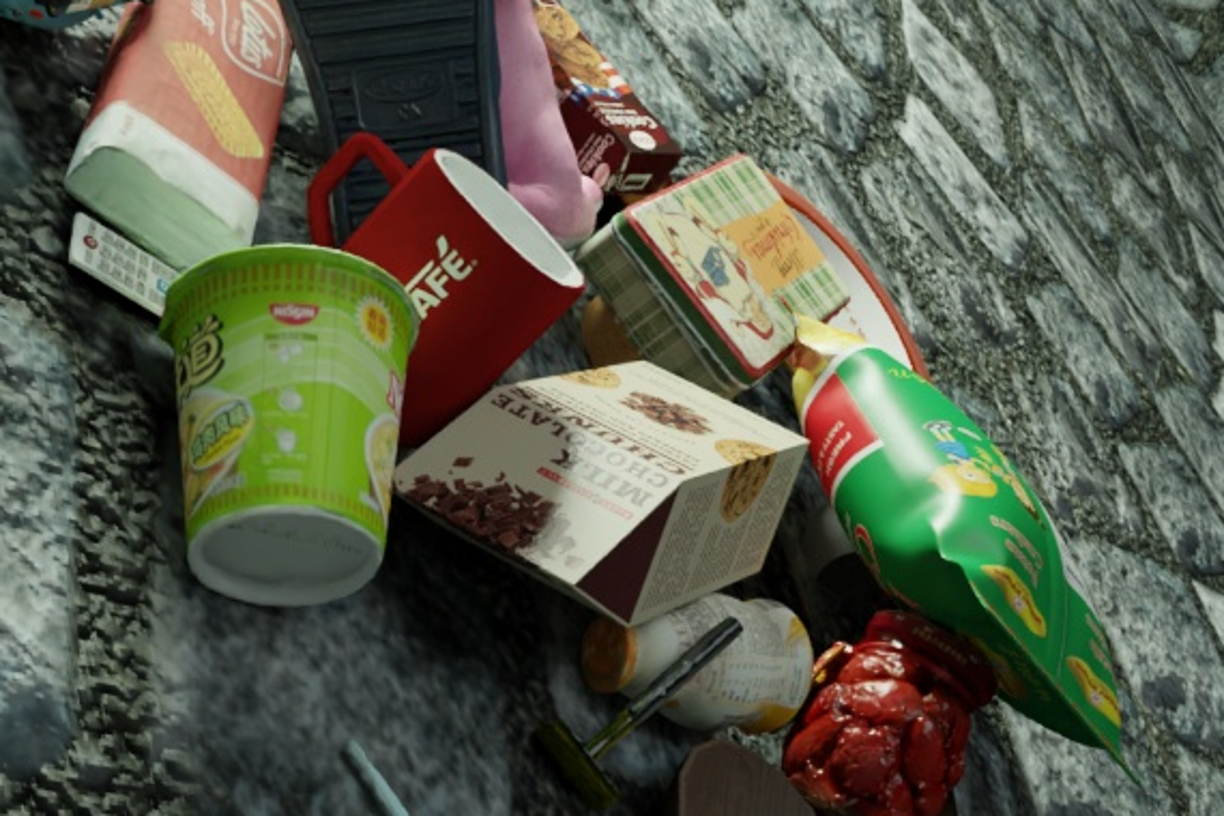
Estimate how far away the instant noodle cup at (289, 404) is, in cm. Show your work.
Edges: (289, 244), (289, 607)
Real size ≈ 13.5 cm
Size in pixels = 607 - 244 = 363 px
Focal length ≈ 1970 px
Distance = focal length · real size / size in pixels = 1970 · 13.5 / 363 = 73.3 cm
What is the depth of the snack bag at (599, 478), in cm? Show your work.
Edges: (460, 412), (765, 562)
Real size ≈ 14.7 cm
Size in pixels = √((765 - 460)² + (562 - 412)²) = 340 px
Distance = focal length · real size / size in pixels = 1970 · 14.7 / 340 = 85.2 cm
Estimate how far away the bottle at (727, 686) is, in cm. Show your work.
Edges: (580, 656), (814, 663)
Real size ≈ 10.7 cm
Size in pixels = √((814 - 580)² + (663 - 656)²) = 234 px
Distance = focal length · real size / size in pixels = 1970 · 10.7 / 234 = 90.1 cm
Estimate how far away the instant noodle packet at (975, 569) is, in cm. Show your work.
Edges: (789, 363), (1121, 698)
Real size ≈ 24.3 cm
Size in pixels = √((1121 - 789)² + (698 - 363)²) = 472 px
Distance = focal length · real size / size in pixels = 1970 · 24.3 / 472 = 101.4 cm
